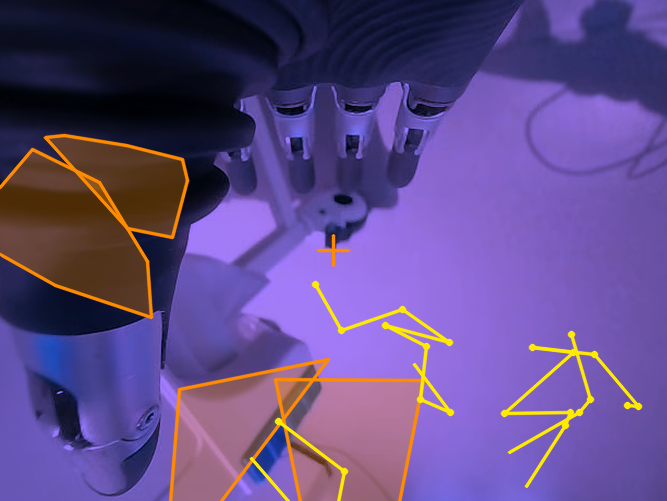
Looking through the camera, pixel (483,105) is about 461 millimeters away.
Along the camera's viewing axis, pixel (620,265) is 492 millimeters out.
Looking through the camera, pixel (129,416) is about 68 millimeters away.
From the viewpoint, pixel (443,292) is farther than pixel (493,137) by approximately 193 millimeters.
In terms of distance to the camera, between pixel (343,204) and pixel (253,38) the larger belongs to pixel (343,204).
